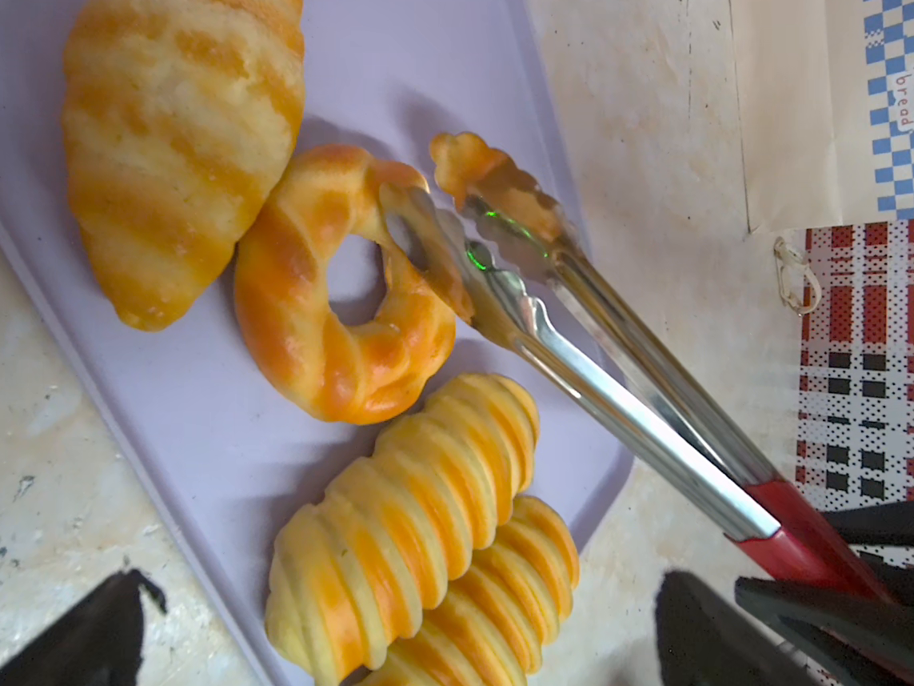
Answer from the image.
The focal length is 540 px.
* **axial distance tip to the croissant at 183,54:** 0.10 m
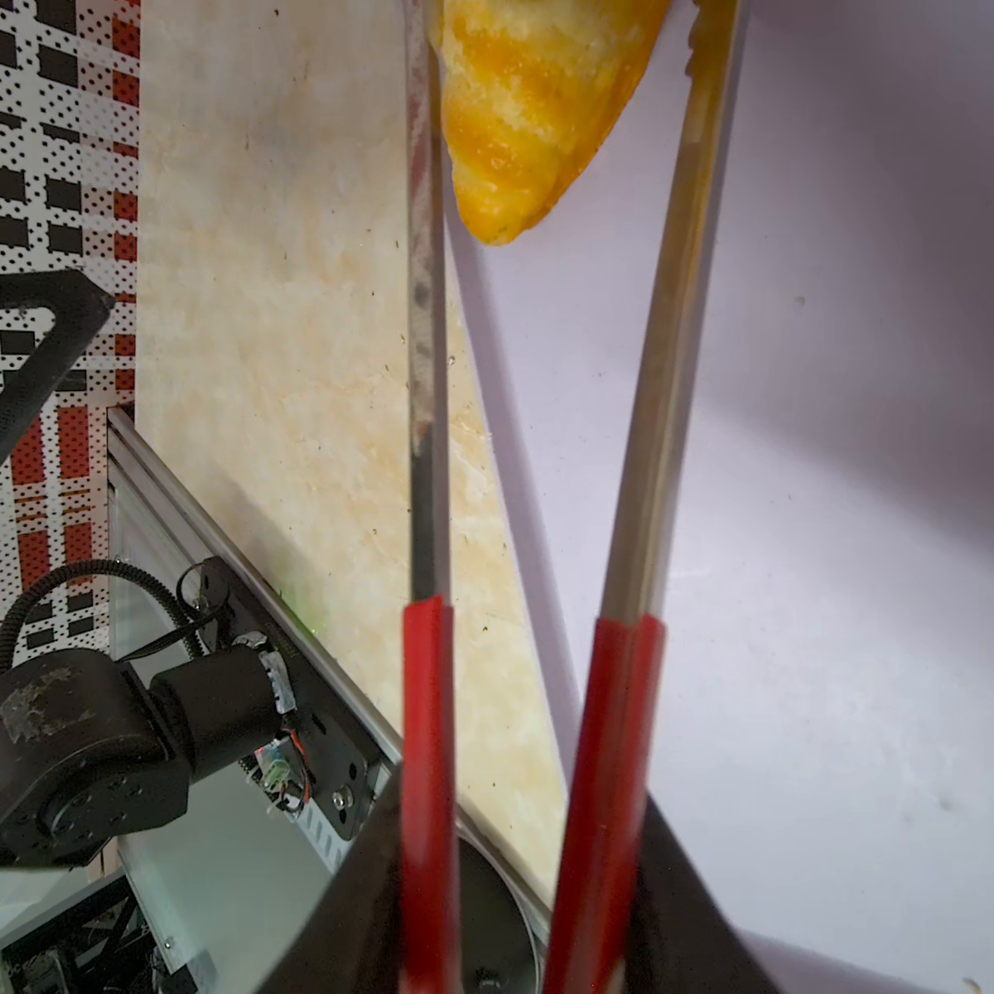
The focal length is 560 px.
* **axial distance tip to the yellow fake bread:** 0.12 m
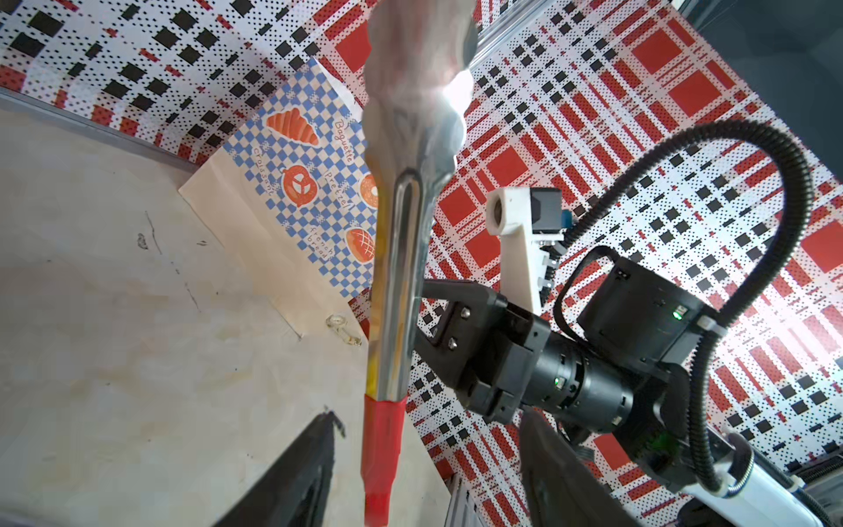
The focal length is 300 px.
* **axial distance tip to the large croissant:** 0.38 m
